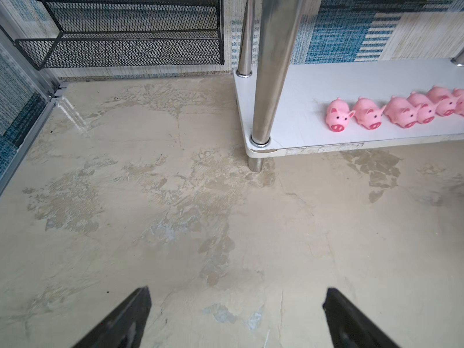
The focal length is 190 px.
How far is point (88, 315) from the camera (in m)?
0.218
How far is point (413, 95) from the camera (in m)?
0.309
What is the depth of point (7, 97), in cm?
38.6
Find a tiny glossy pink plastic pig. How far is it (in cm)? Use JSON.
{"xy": [419, 100], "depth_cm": 29.9}
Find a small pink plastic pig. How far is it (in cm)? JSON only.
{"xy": [338, 114], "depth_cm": 27.9}
